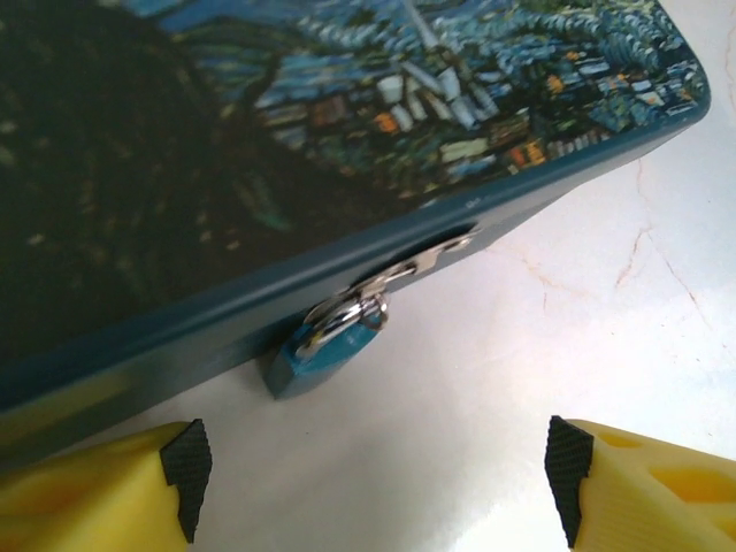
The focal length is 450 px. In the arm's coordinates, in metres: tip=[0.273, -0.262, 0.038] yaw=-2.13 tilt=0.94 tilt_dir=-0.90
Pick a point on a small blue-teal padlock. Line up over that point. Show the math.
Small blue-teal padlock: at (300, 370)
Going straight down, the gripper lands at: (337, 449)
Gap right in the picture ≈ -0.018 m
Gap up in the picture ≈ 0.014 m
Picture right, in the arm's axes = (cos(yaw), sin(yaw)) = (cos(-2.13), sin(-2.13)) = (-0.531, -0.848)
Picture up, in the arm's axes = (-sin(yaw), cos(yaw)) = (0.848, -0.531)
Move = gap right · picture right + gap up · picture up = -0.018 · (-0.531, -0.848) + 0.014 · (0.848, -0.531) = (0.021, 0.008) m
Target = tip + move = (0.273, -0.262) + (0.021, 0.008) = (0.294, -0.254) m
Length of the move = √(0.021² + 0.008²) = 0.022 m
Lined up before the move (within 0.02 m)? 0.022 ≥ 0.02, so no
